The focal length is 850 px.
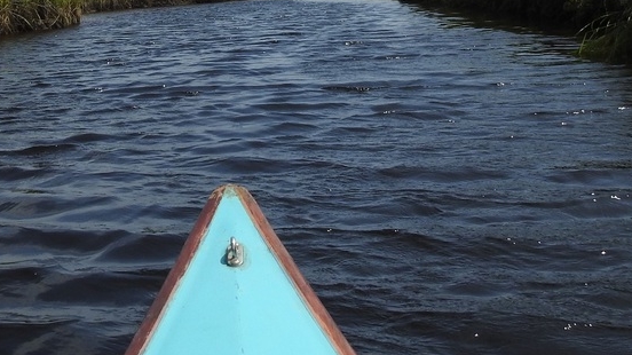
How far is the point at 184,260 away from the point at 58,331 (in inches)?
45.4

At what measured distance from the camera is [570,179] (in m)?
5.17

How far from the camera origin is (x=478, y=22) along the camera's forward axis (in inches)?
648

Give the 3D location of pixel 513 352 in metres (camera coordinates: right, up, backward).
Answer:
(0.67, -0.61, -3.10)

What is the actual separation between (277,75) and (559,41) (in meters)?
4.18

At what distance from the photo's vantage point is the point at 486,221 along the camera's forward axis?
444cm

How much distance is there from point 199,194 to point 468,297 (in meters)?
1.98

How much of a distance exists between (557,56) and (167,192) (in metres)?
6.85

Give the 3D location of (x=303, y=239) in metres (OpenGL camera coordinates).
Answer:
(-0.07, -0.31, -4.21)

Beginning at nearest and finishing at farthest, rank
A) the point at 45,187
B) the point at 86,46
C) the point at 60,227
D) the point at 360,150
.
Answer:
the point at 60,227, the point at 45,187, the point at 360,150, the point at 86,46

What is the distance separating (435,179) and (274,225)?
1311 millimetres

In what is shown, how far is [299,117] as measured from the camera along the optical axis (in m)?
7.55

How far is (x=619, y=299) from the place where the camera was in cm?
355

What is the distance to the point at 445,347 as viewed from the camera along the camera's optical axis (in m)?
3.13

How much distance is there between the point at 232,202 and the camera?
2524 millimetres

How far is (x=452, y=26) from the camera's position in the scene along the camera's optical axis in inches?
622

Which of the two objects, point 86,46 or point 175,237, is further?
point 86,46

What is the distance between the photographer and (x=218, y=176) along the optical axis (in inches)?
213

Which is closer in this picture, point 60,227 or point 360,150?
point 60,227

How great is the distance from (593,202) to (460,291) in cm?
146

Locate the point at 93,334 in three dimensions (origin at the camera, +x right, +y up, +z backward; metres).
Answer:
(-0.84, -0.60, -3.12)

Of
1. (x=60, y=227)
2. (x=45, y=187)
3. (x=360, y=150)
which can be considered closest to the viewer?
(x=60, y=227)

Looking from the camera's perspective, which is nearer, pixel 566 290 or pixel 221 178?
pixel 566 290
